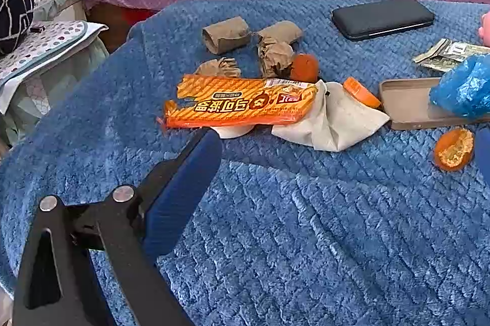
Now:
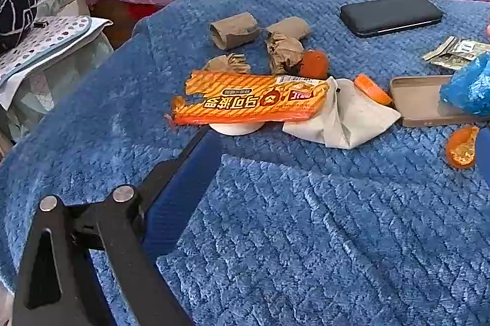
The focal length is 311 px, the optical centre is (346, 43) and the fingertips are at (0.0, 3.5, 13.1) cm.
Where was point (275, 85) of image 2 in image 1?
[264, 88]
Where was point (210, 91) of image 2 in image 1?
[201, 94]
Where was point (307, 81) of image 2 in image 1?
[296, 84]
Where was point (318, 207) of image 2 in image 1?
[305, 209]
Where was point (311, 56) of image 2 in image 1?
[301, 60]
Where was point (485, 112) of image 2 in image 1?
[474, 114]
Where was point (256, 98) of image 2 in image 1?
[245, 101]
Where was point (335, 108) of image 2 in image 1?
[324, 111]
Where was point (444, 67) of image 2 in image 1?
[435, 69]
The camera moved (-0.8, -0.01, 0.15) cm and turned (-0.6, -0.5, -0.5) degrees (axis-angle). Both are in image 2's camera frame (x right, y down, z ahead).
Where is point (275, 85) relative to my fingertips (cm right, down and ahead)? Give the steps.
Same point in image 1: (264, 88)
Lens distortion: small
Corrected for the turn = (264, 88) rotated by (0.6, 0.5, 0.5) degrees = (267, 84)
Shift in x = 267 − 275 = -8 px, too small to triangulate
Estimated depth ≈ 27.0 cm
Right of the camera ≈ -6.3 cm
Down from the camera ≈ 3.8 cm
From the fingertips = (right, down, depth) − fingertips = (-6.3, 3.8, 27.0) − (0.0, 3.5, 13.1) = (-6.3, 0.3, 13.9) cm
If I closed now, would that point be between the fingertips? no
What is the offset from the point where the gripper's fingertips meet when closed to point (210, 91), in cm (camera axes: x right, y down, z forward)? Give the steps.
Same point in image 1: (201, 94)
Lens distortion: too large to triangulate
Estimated depth ≈ 26.9 cm
Right of the camera ≈ -12.7 cm
Down from the camera ≈ 4.5 cm
From the fingertips = (right, down, depth) − fingertips = (-12.7, 4.5, 26.9) − (0.0, 3.5, 13.1) = (-12.7, 1.0, 13.8) cm
If I closed now, would that point be between the fingertips? no
